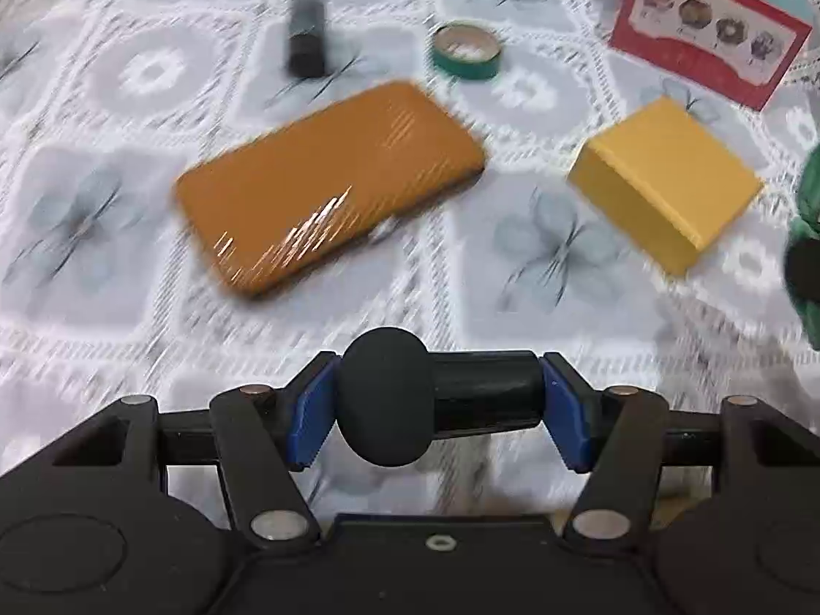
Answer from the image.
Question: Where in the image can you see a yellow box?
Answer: <666, 181>

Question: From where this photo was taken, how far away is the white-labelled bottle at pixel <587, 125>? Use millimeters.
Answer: This photo doesn't show any white-labelled bottle.

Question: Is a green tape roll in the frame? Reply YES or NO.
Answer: YES

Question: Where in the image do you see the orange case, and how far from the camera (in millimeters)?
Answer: <329, 189>, 252 mm

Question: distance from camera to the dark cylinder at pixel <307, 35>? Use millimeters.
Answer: 316 mm

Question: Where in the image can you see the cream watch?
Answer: I can't see the cream watch here.

